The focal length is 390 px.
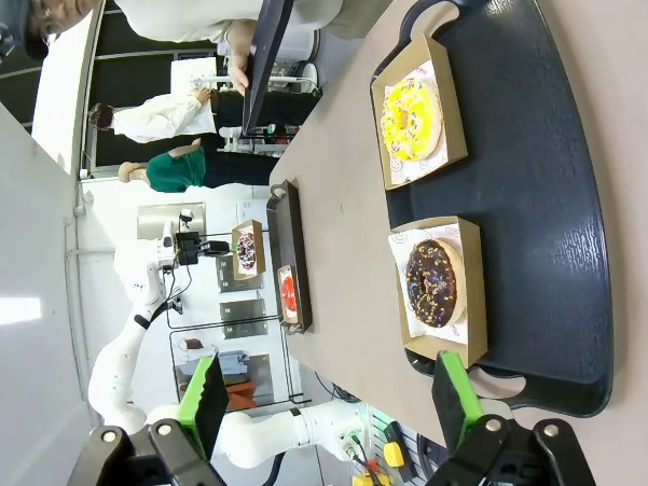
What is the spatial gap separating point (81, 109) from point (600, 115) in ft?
17.06

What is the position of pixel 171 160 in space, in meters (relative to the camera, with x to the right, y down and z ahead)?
(-1.156, -0.639, 2.794)

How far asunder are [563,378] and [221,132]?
10.033 ft

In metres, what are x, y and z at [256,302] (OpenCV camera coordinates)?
(-0.810, 0.705, 4.588)

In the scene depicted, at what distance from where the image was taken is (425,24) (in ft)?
1.32

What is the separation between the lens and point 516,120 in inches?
11.78

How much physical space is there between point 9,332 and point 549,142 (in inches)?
131.45

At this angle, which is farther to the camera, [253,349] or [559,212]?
[253,349]

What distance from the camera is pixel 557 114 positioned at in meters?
0.26

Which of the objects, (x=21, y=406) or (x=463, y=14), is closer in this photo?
(x=463, y=14)

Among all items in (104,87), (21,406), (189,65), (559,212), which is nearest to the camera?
(559,212)

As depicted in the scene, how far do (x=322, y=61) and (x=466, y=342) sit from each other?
3.27 meters

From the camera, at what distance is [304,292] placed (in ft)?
3.04

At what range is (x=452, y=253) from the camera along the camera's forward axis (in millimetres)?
362

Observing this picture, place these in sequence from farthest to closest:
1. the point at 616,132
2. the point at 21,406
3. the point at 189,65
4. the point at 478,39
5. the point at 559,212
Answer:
the point at 189,65, the point at 21,406, the point at 478,39, the point at 559,212, the point at 616,132

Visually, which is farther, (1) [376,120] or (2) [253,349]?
(2) [253,349]

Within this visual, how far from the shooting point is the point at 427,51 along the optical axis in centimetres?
36.1

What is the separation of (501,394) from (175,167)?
2.91m

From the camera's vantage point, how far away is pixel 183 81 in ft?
12.38

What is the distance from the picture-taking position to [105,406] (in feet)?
2.84

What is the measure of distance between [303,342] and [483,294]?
739 mm

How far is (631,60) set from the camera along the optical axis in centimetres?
18.8

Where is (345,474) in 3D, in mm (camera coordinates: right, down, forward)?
(217, 2263, 3367)
